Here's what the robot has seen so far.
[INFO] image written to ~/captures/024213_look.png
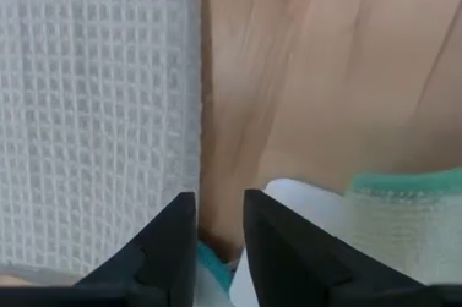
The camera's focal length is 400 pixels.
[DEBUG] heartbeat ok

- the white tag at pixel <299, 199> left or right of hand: right
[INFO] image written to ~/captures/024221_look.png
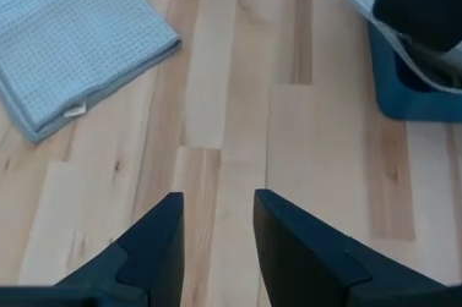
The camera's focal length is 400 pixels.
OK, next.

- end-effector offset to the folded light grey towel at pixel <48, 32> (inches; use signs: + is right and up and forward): (-6.7, +0.6, +15.4)
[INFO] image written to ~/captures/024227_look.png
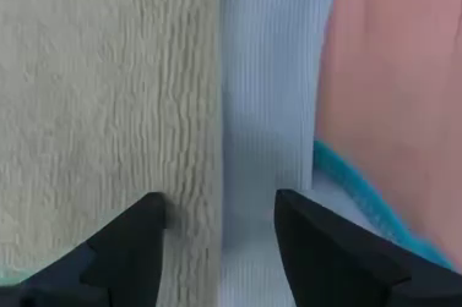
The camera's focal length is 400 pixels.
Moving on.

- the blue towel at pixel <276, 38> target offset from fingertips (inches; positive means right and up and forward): (+0.7, +1.7, +0.8)
